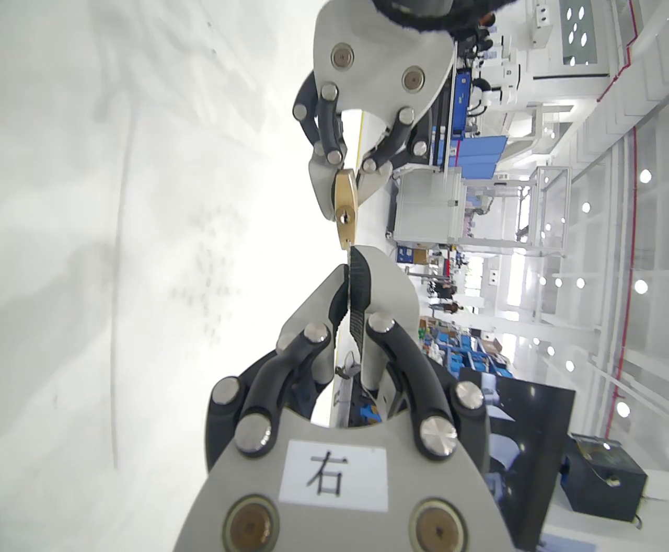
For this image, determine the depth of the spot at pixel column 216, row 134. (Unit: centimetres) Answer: 23.5 cm
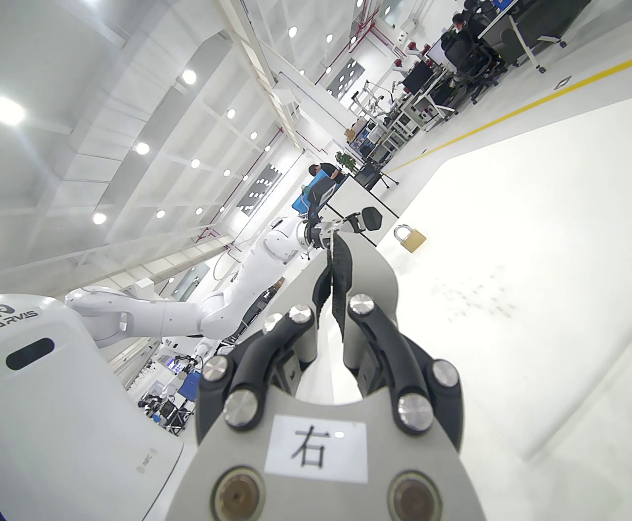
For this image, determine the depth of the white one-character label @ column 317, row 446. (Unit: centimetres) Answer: 5.4 cm
